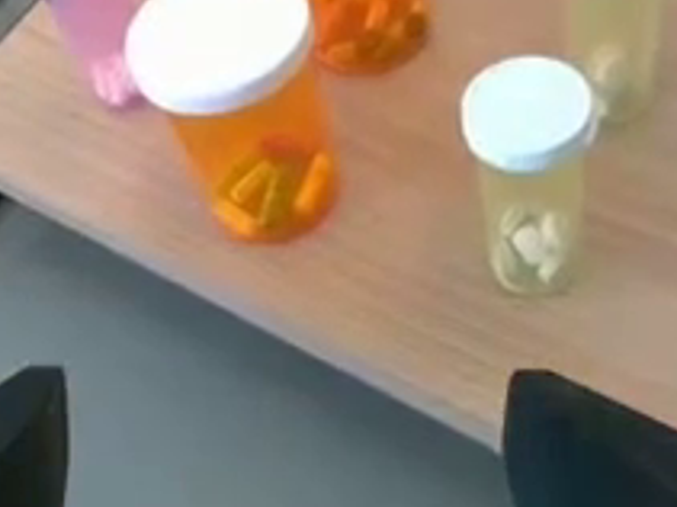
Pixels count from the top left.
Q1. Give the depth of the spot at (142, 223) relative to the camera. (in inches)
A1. 11.8

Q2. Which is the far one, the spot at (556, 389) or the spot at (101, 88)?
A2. spot at (101, 88)

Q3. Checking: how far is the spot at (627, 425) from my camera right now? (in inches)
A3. 3.7

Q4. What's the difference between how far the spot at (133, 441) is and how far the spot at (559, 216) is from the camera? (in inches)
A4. 2.8

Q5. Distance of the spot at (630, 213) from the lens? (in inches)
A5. 10.8

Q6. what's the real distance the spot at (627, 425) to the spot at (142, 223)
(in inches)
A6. 8.8

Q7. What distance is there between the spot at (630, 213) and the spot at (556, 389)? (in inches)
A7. 7.1

